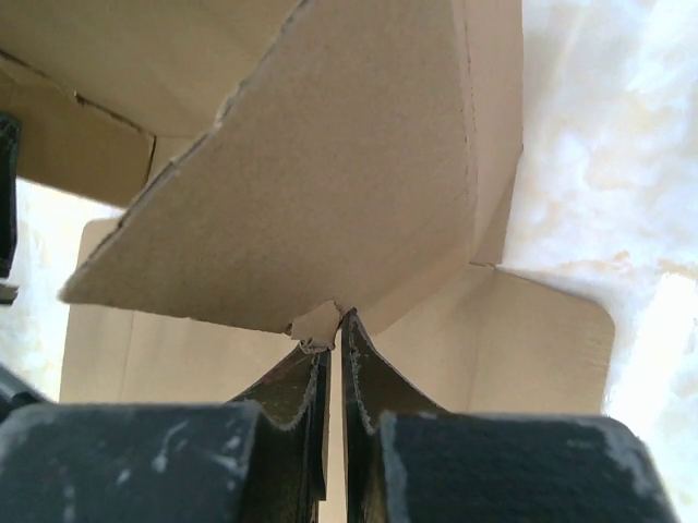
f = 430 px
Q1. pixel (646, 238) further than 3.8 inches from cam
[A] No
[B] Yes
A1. B

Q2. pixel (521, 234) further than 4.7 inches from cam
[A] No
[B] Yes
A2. B

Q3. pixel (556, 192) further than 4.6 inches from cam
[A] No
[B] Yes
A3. B

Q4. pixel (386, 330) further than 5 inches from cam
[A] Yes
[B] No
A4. A

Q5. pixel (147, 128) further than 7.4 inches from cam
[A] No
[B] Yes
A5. B

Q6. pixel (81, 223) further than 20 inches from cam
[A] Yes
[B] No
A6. B

